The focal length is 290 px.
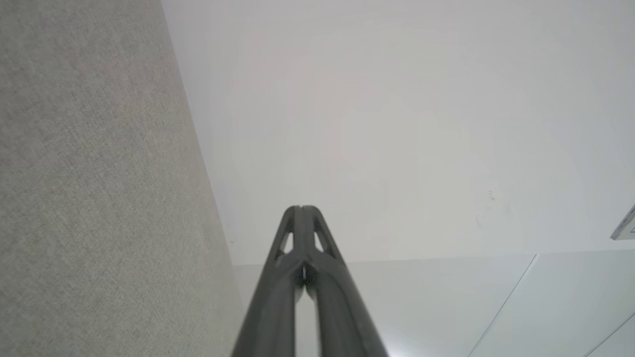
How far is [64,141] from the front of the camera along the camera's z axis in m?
0.161

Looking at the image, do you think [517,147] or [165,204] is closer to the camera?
[165,204]

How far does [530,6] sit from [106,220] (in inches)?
23.07

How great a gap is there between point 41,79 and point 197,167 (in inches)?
9.84

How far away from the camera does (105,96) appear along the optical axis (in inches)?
7.85

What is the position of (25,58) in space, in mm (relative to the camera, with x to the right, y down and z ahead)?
(-154, -63, 137)

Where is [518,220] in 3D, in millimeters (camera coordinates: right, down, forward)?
(447, 93, 663)

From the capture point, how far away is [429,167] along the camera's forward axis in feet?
1.929

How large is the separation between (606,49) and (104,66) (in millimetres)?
676

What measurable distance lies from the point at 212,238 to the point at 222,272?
8.3 cm

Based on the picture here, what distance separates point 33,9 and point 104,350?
0.727 ft

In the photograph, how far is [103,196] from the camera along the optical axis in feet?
0.637

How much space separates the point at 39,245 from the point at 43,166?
0.043 meters

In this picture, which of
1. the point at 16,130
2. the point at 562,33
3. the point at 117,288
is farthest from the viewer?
the point at 562,33

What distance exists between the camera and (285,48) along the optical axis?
1.527 feet

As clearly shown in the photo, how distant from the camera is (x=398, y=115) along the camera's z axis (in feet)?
1.732

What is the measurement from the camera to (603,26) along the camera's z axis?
17.15 inches

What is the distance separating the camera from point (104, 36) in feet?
0.653

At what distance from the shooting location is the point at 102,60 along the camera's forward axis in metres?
0.198

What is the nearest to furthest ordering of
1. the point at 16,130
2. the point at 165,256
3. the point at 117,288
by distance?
the point at 16,130 → the point at 117,288 → the point at 165,256

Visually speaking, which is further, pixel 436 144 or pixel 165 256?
pixel 436 144

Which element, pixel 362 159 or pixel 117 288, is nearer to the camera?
pixel 117 288

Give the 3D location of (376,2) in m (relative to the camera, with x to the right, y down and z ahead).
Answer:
(0.088, -0.265, 0.429)
